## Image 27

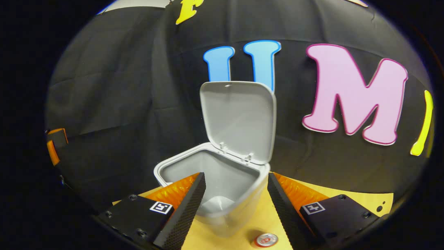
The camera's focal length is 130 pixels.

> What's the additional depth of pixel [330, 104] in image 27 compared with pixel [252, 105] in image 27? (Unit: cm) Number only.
4.6
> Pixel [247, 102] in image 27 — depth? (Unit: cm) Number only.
24.4
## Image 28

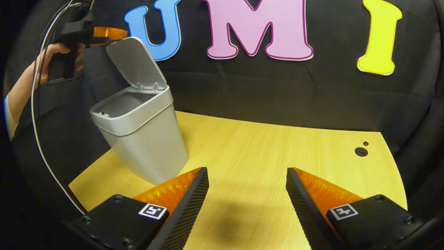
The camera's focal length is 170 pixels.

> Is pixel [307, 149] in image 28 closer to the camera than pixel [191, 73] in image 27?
yes
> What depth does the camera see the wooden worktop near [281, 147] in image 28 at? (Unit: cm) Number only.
56.0
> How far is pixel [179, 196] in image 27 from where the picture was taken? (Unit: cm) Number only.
9.4
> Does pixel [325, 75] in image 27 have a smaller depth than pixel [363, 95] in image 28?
yes
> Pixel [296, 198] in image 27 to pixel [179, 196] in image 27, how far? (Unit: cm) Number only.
10.0
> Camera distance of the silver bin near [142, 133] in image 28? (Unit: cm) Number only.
36.6
